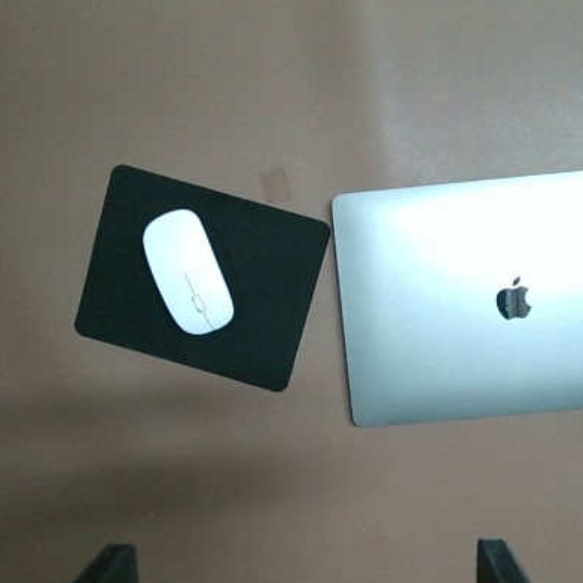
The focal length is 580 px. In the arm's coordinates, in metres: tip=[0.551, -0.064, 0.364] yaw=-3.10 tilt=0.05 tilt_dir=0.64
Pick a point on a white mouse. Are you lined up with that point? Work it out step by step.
White mouse: at (188, 277)
Going straight down, the gripper lands at: (353, 357)
Offset right in the picture ≈ -0.142 m
Offset up in the picture ≈ 0.076 m
Picture right, in the arm's axes = (cos(yaw), sin(yaw)) = (cos(-3.10), sin(-3.10)) = (-0.999, -0.042)
Picture up, in the arm's axes = (-sin(yaw), cos(yaw)) = (0.042, -0.999)
Move = offset right · picture right + offset up · picture up = -0.142 · (-0.999, -0.042) + 0.076 · (0.042, -0.999) = (0.145, -0.070) m
Target = tip + move = (0.551, -0.064) + (0.145, -0.070) = (0.696, -0.134) m
Length of the move = √(0.145² + (-0.070)²) = 0.161 m
Lined up (within 0.02 m)? 0.161 ≥ 0.02, so no
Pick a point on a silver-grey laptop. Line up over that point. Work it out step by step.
Silver-grey laptop: at (525, 293)
Going straight down, the gripper lands at: (353, 357)
Offset right in the picture ≈ 0.155 m
Offset up in the picture ≈ 0.056 m
Picture right, in the arm's axes = (cos(yaw), sin(yaw)) = (cos(-3.10), sin(-3.10)) = (-0.999, -0.042)
Picture up, in the arm's axes = (-sin(yaw), cos(yaw)) = (0.042, -0.999)
Move = offset right · picture right + offset up · picture up = 0.155 · (-0.999, -0.042) + 0.056 · (0.042, -0.999) = (-0.152, -0.062) m
Target = tip + move = (0.551, -0.064) + (-0.152, -0.062) = (0.399, -0.126) m
Length of the move = √((-0.152)² + (-0.062)²) = 0.164 m
Lined up to begin with (within 0.02 m)? 0.164 ≥ 0.02, so no
